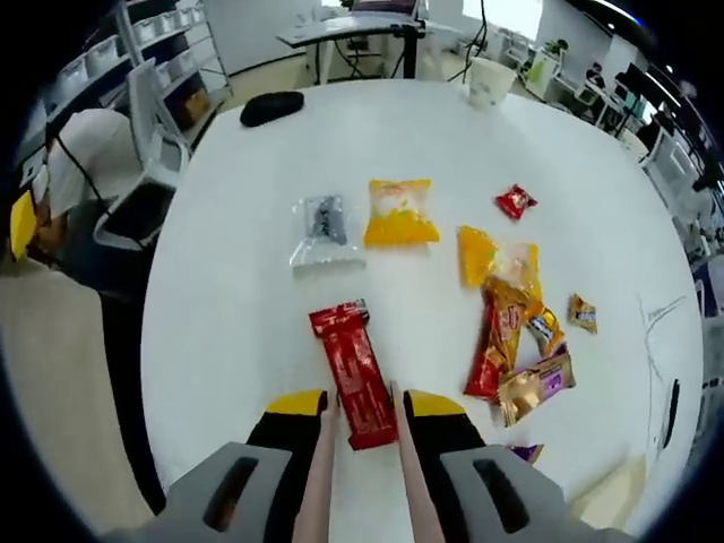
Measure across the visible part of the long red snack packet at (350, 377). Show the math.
Actual size: about 2.7 cm
Edges: (335, 382), (379, 369)
Size in the image = sqrt((379 - 335)^2 + (382 - 369)^2) = 46 px
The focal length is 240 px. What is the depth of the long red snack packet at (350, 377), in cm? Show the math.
Distance = focal length * actual size / size in the image = 240 * 2.7 / 46 = 14.1 cm
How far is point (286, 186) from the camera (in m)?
0.210
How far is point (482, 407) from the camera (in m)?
0.132
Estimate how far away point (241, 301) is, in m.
0.167
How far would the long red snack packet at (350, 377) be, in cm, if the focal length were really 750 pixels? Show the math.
Distance = focal length * actual size / size in the image = 750 * 2.7 / 46 = 44.0 cm
